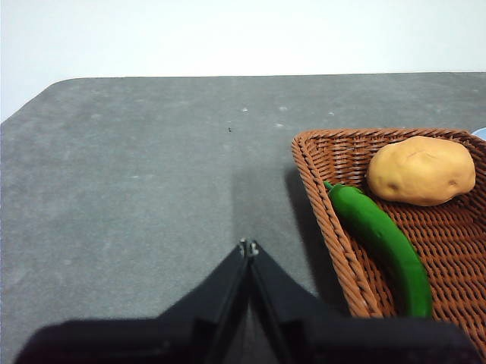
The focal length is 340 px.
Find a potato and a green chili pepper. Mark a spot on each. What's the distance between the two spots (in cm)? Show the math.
Potato: pixel (422, 171), depth ≈ 29.8 cm
Green chili pepper: pixel (363, 219), depth ≈ 27.3 cm
Difference across the image ≈ 7.1 cm
Depth difference = 29.8 - 27.3 = 2.5 cm
Distance = sqrt(difference across the image^2 + depth difference^2) = sqrt(7.1^2 + 2.5^2) = 7.5 cm
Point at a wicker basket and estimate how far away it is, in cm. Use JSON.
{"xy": [446, 233], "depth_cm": 29.9}
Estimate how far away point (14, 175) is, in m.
0.391
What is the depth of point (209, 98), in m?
0.618
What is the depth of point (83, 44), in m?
0.681
